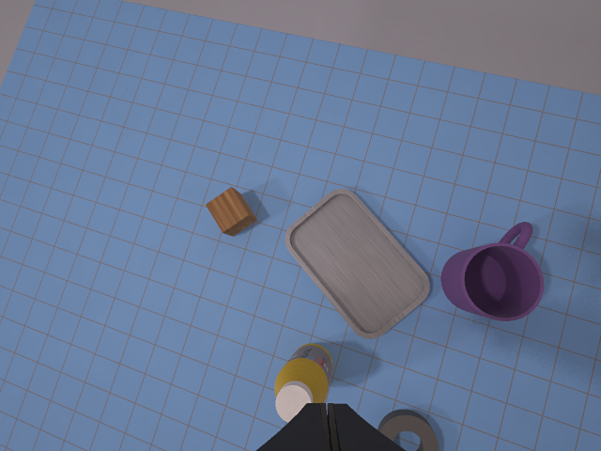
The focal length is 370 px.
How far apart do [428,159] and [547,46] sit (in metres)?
0.980

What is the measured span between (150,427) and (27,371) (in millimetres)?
190

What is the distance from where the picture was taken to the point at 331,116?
48.3cm

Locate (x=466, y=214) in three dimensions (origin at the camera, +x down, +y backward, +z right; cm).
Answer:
(-1.3, -44.2, 19.9)

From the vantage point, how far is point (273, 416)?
441mm

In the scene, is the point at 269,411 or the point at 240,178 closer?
the point at 269,411

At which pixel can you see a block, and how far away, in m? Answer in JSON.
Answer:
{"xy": [231, 211], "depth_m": 0.441}

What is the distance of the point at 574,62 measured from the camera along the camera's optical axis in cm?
108.6

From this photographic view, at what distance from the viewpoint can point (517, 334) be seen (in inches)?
16.37

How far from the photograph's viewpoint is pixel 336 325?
1.460 ft

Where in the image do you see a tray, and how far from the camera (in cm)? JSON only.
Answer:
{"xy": [357, 263], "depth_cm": 44.9}

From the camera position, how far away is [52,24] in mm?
567

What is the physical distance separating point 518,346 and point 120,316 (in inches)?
19.20

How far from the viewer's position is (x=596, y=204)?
0.423 meters

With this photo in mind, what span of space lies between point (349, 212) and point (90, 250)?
14.00 inches

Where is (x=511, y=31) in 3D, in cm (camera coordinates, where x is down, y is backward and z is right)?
(-59.2, -112.6, 64.4)

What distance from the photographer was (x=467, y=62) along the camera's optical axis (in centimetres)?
113.2

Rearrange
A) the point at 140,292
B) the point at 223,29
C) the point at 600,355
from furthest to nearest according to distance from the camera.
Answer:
the point at 223,29, the point at 140,292, the point at 600,355

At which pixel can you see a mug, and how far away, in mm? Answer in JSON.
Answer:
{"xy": [496, 278], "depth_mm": 423}

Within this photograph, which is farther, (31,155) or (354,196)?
(31,155)

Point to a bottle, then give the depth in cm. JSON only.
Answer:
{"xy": [302, 380], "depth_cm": 32.6}
